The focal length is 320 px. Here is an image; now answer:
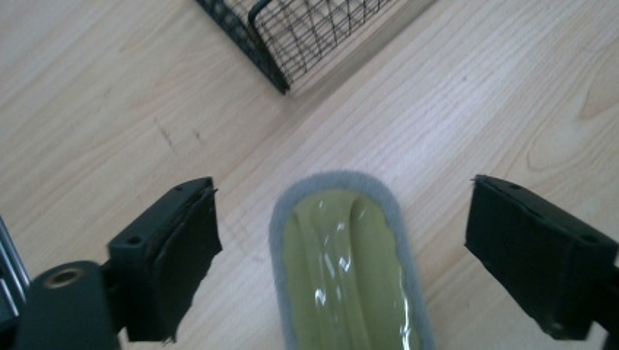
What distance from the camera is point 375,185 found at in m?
0.204

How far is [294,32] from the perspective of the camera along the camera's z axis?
0.240 meters

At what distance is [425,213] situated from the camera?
0.194 meters

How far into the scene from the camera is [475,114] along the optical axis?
20.1 centimetres

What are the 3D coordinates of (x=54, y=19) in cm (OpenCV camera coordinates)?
(-24.9, -15.2, 30.7)

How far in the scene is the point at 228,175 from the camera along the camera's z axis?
0.745 feet

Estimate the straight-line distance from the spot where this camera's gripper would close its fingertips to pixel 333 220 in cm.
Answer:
4.7

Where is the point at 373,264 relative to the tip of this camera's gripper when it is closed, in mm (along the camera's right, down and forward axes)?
(21, 36, 42)

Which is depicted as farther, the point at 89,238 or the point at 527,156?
the point at 89,238

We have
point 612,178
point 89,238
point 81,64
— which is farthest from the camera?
point 81,64

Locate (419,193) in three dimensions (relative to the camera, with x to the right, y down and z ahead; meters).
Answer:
(0.068, 0.011, 0.197)

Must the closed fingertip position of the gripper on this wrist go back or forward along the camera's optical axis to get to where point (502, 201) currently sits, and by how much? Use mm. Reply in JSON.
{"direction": "back", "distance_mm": 31}

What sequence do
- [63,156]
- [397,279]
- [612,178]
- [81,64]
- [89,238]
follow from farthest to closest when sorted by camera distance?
[81,64] > [63,156] > [89,238] > [612,178] > [397,279]

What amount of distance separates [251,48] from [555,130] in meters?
0.208

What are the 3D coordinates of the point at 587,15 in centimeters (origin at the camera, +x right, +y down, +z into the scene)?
(17.6, -10.2, 20.0)

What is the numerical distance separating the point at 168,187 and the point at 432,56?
0.691ft

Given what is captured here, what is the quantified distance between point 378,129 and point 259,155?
85 mm

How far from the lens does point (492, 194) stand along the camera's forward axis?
0.283 feet

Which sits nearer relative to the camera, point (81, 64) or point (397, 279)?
point (397, 279)

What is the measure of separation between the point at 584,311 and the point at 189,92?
0.258m

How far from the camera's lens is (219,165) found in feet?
0.755

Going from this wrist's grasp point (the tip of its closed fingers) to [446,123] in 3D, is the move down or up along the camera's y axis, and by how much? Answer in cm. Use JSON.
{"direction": "up", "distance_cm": 4.1}

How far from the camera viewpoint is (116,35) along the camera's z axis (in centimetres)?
28.2

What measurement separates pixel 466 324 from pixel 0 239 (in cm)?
35.1

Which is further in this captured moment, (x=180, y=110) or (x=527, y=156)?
(x=180, y=110)

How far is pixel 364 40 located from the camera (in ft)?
0.752

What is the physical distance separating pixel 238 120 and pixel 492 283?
19.5cm
